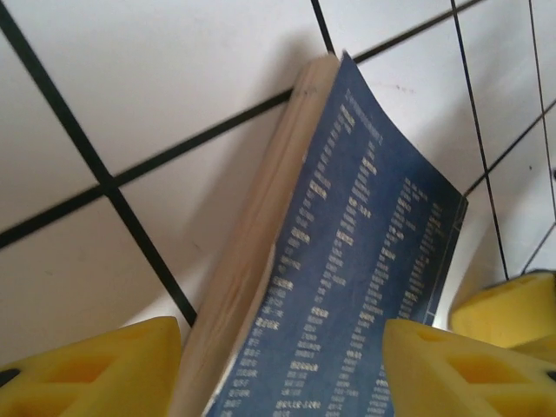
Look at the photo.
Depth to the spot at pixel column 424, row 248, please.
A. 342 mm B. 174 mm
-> B.
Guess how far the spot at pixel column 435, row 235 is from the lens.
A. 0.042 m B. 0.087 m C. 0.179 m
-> C.
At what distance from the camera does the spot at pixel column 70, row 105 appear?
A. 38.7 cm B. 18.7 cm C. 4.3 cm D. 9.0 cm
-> D.
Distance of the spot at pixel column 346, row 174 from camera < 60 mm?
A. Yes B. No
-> B.
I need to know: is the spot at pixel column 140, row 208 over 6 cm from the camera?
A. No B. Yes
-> B.
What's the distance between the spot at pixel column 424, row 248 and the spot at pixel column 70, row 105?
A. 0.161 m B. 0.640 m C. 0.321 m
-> A.
